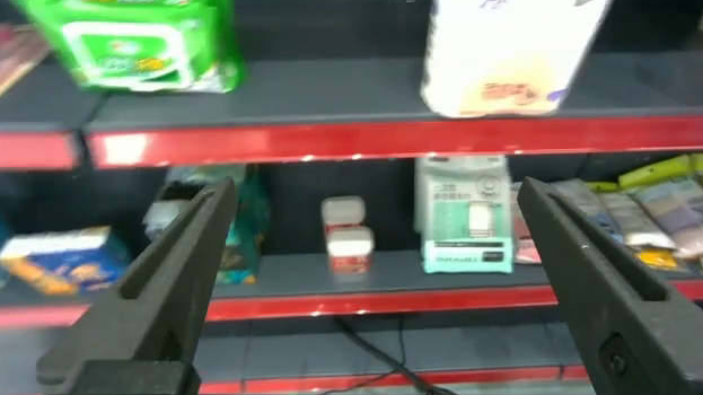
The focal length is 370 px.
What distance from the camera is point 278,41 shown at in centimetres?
53.4

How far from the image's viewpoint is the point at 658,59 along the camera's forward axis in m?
0.485

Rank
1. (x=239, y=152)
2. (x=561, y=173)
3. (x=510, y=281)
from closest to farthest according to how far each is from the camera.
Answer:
(x=239, y=152), (x=510, y=281), (x=561, y=173)

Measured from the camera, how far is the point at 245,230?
63.6 cm

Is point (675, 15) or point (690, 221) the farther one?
point (690, 221)

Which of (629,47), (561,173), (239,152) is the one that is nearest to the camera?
(239,152)

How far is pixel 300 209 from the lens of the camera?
32.42 inches

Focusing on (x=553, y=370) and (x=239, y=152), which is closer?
(x=239, y=152)

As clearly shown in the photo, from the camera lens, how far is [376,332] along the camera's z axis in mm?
993

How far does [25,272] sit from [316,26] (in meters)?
0.614

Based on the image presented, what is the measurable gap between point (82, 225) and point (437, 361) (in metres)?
0.896

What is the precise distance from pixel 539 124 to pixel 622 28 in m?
0.287

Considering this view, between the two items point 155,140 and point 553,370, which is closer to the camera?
point 155,140

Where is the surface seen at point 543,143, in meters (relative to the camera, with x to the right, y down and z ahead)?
(0.220, -0.061, 0.422)

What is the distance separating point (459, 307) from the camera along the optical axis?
0.708m

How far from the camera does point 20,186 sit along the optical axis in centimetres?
80.7

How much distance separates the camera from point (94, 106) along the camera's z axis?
416 mm

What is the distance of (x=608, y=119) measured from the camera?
415 mm

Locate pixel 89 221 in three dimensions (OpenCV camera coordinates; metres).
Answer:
(-0.559, 0.052, 0.792)

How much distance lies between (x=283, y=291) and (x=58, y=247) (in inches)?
14.40

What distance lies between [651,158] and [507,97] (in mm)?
710

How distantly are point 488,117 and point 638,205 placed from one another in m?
0.652

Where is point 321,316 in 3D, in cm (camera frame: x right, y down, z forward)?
(-8.0, 32.6, 100.6)
